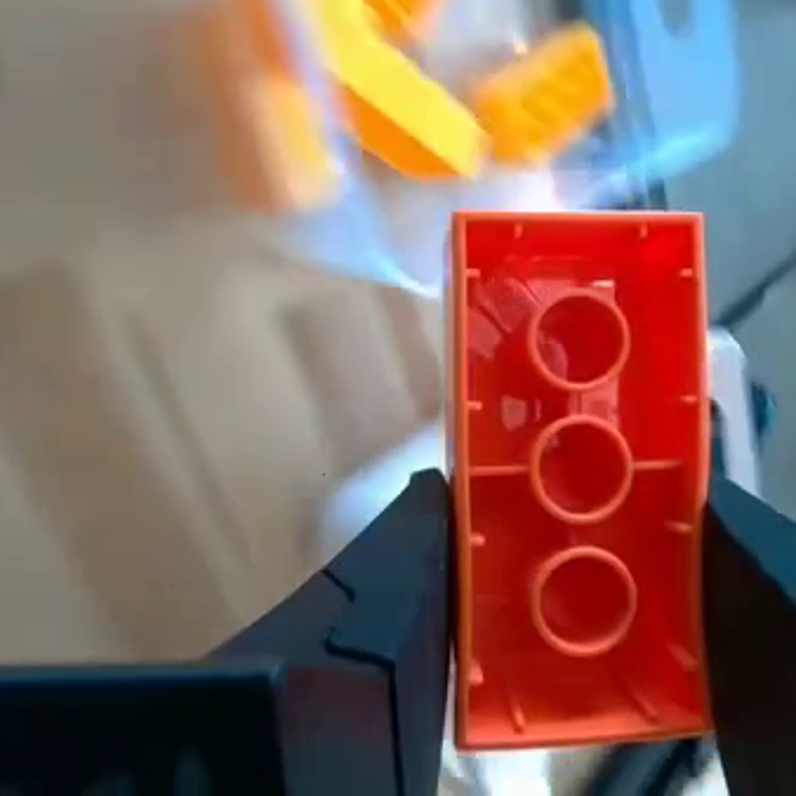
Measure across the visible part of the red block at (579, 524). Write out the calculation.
Physical size ≈ 6.3 cm
Endpoints: (577, 212), (581, 742)
Size in the image = √((581 − 577)² + (742 − 212)²) = 530 px
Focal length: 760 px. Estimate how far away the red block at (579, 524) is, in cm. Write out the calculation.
Depth = focal length × physical size ÷ size in the image = 760 × 6.3 ÷ 530 = 9.0 cm
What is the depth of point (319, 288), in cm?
27.5
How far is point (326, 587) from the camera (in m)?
0.071
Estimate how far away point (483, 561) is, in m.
0.091
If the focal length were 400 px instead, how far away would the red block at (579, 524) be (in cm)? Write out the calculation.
Depth = focal length × physical size ÷ size in the image = 400 × 6.3 ÷ 530 = 4.8 cm
